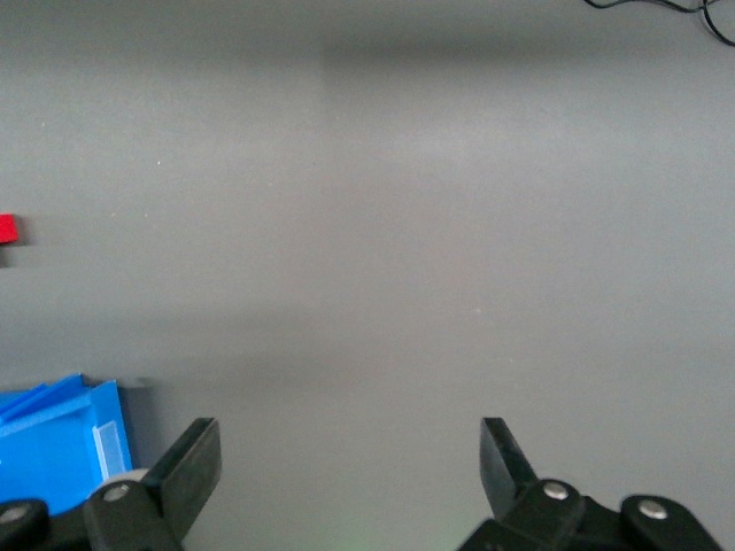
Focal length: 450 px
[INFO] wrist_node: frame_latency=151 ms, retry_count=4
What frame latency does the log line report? The log line reports a frame latency of 151 ms.
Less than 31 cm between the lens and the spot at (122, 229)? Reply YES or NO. NO.
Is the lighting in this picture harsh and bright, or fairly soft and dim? The lighting is fairly soft and dim, with gentle shadows across the surface.
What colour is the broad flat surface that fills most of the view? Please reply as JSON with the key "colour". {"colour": "grey"}
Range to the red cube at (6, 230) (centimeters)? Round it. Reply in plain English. 57 cm from the camera.
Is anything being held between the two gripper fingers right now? No, there is nothing held between the fingers.
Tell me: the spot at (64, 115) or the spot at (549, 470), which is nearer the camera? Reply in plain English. The spot at (64, 115), by the look of it.
